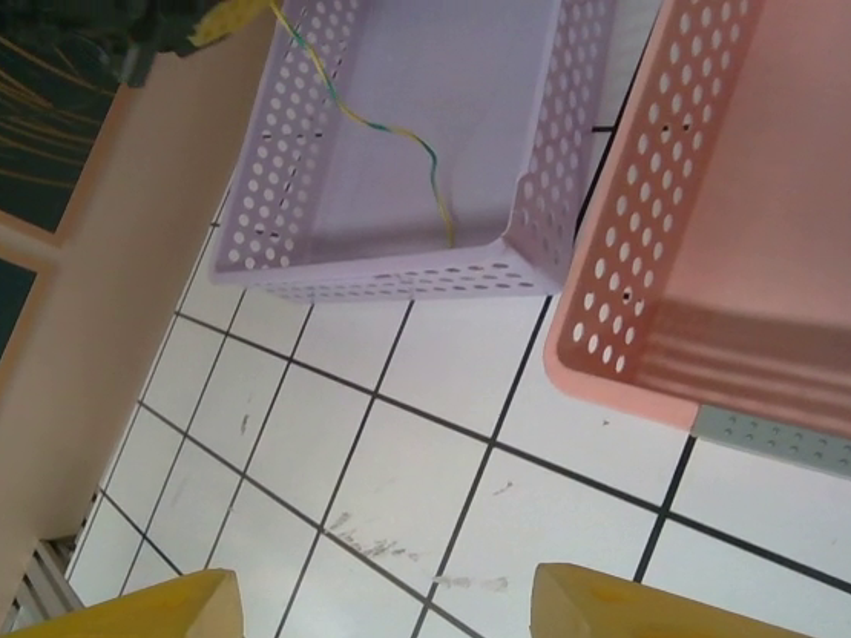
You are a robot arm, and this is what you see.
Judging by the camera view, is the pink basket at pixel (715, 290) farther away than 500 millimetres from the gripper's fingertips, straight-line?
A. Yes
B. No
B. No
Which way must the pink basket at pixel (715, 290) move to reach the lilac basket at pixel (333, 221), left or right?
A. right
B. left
B. left
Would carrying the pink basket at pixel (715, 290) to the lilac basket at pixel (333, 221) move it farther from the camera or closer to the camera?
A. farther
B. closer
A. farther
